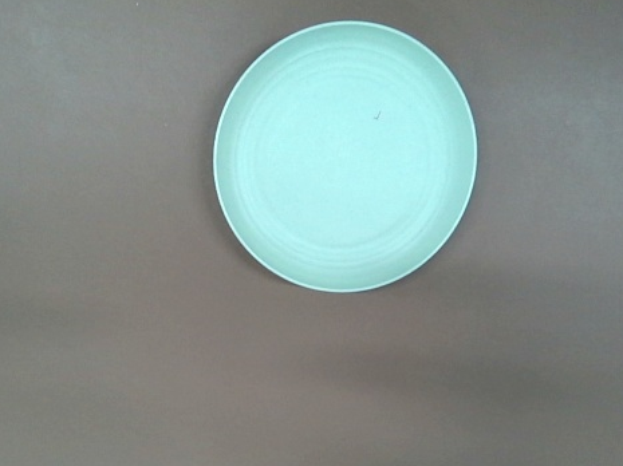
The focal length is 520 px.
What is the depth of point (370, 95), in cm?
44.5
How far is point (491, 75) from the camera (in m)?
0.446
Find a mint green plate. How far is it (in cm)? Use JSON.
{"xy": [347, 138], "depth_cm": 45.6}
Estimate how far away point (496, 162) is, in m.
0.465
